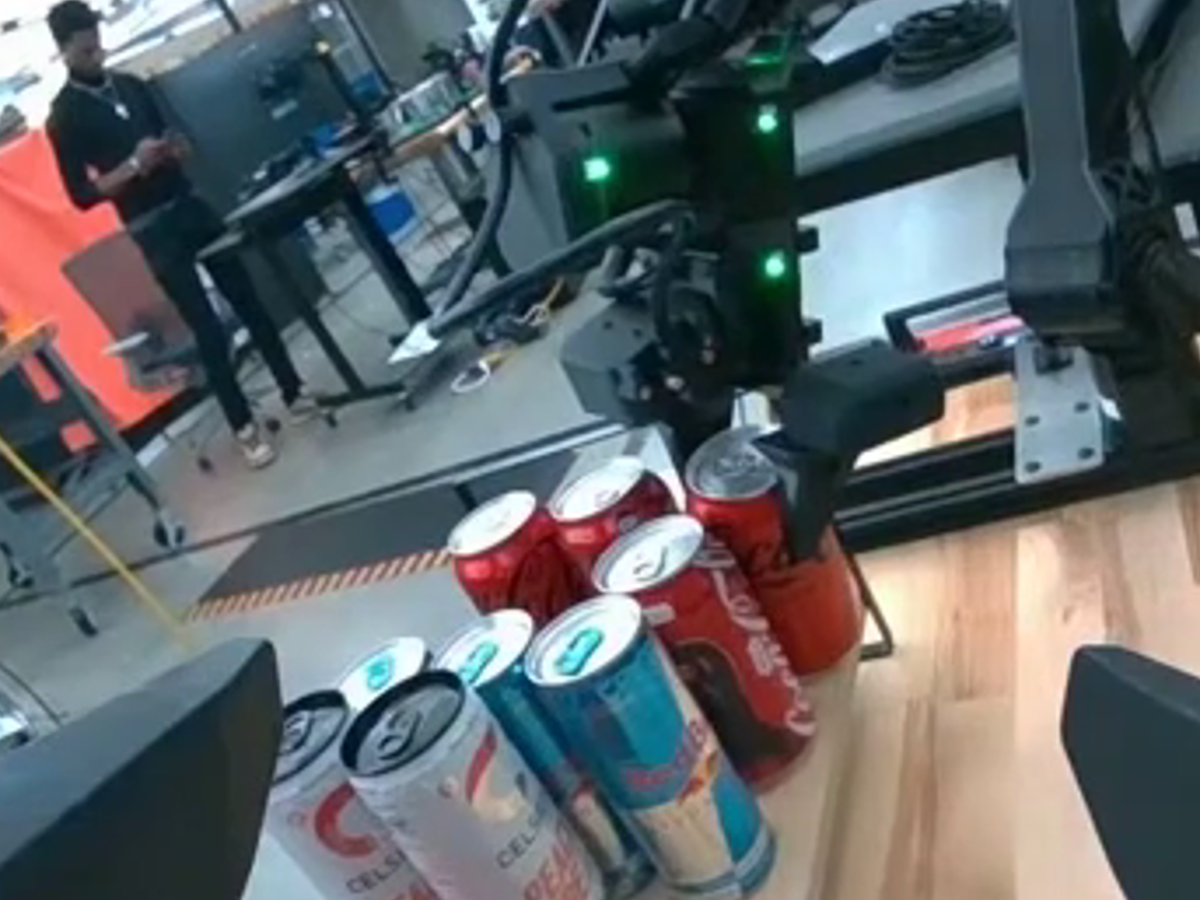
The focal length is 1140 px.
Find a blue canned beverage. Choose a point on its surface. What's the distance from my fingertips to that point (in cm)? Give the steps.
Where the fingertips would meet: pixel (677, 691), depth ≈ 11.0 cm
Blue canned beverage: pixel (613, 695), depth ≈ 43.5 cm
Ahead = object depth − fingertip depth = 43.5 − 11.0 = 32.5 cm
Right of the fingertips ≈ 0.6 cm
Down from the fingertips ≈ 5.8 cm
Distance = √(ahead² + right² + down²) = √(32.5² + 0.6² + 5.8²) = 33.0 cm
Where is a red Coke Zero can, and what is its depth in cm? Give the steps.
Pixel: (669, 565)
Edges: (634, 533), (803, 752)
Span in pixels = √((803 − 634)² + (752 − 533)²) = 277 px
Real span ≈ 12.7 cm
Depth = focal length × real span / span in pixels = 1140 × 12.7 / 277 = 52.3 cm
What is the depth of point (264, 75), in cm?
423.5
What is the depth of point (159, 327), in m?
4.846
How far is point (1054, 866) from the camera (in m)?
0.471
